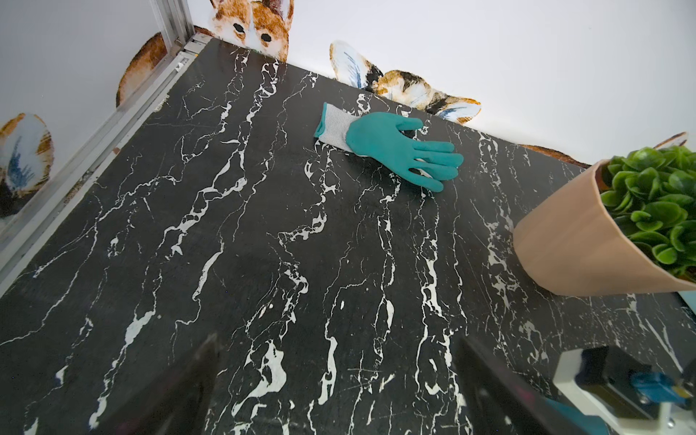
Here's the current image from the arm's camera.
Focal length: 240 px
remaining fingertip advance to the pot seen at (571, 244)? (Unit: millimeters) Digits only.
158
remaining fingertip advance to the glove seen at (395, 150)? (Unit: millimeters) Digits only.
290
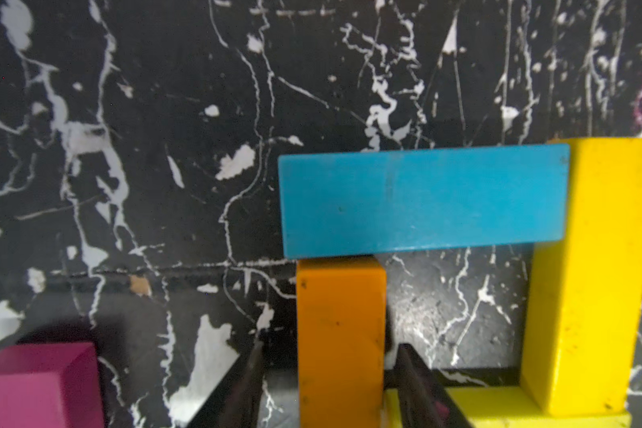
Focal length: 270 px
remaining fingertip advance to the teal block seen at (422, 200)? (Unit: millimeters) Digits only.
10
remaining fingertip advance to the upright yellow block seen at (593, 271)? (Unit: millimeters) Digits only.
6
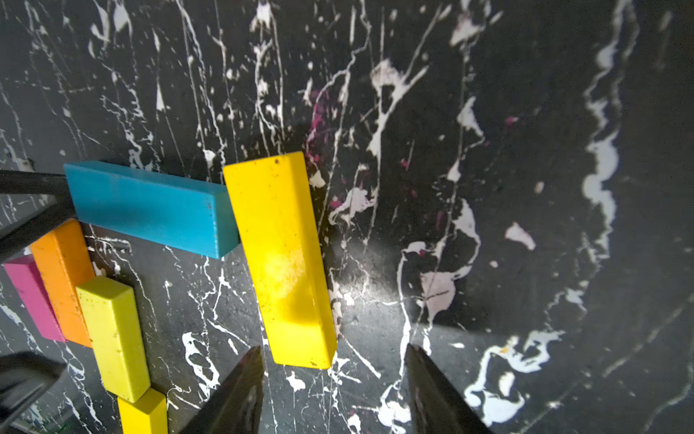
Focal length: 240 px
remaining fingertip advance to the orange block seen at (61, 281)? (Unit: millimeters) Digits only.
58
remaining fingertip advance to the teal-blue flat wooden block seen at (150, 206)? (Unit: millimeters) Digits only.
39
